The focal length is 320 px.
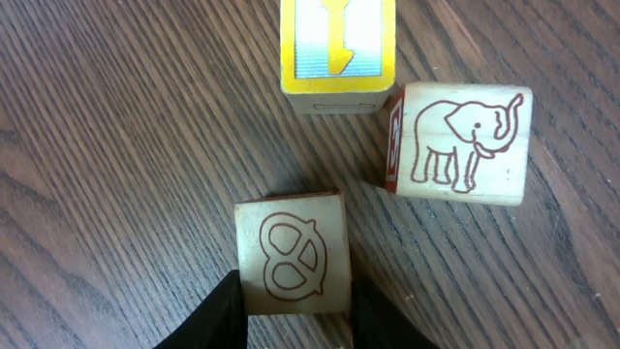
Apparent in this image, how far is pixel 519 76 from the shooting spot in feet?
0.34

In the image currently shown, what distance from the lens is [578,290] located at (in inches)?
3.97

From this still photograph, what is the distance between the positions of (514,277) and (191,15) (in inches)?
5.79

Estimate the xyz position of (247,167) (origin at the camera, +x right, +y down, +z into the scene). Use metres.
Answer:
(-0.022, -0.002, 0.115)

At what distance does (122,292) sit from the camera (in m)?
0.12

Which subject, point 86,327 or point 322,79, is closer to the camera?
point 322,79

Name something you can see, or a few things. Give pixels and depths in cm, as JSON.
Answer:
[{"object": "yellow-edged cube", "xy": [338, 44], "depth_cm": 8.1}]

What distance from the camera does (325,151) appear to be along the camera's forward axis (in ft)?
0.36

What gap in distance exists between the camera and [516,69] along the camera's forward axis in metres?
0.10

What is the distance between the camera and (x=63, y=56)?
4.90 inches

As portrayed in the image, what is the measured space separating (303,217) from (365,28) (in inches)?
2.01

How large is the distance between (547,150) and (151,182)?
0.459 ft

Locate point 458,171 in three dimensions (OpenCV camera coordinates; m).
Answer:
(0.037, -0.001, 0.076)

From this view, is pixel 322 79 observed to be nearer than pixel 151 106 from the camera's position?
Yes

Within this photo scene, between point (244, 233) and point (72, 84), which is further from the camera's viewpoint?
point (72, 84)

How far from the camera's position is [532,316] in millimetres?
102

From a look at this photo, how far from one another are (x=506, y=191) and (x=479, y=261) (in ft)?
0.13

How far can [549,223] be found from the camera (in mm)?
102
